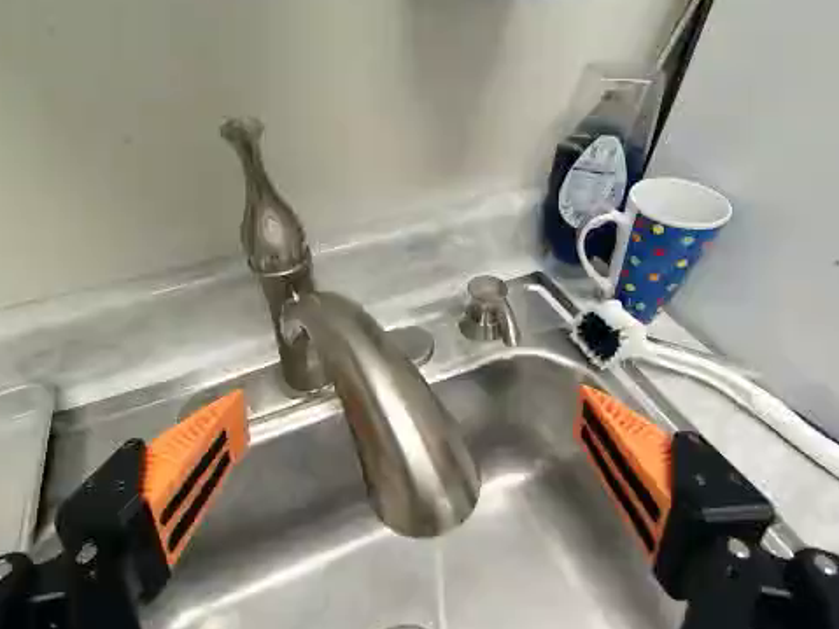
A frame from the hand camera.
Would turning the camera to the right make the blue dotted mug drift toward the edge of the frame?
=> no
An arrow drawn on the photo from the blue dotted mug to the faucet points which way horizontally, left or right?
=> left
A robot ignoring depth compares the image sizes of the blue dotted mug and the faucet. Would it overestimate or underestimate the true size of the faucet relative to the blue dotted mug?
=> overestimate
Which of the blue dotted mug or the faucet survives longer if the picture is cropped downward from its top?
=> the faucet
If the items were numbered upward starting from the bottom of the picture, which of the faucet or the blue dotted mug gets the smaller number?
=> the faucet
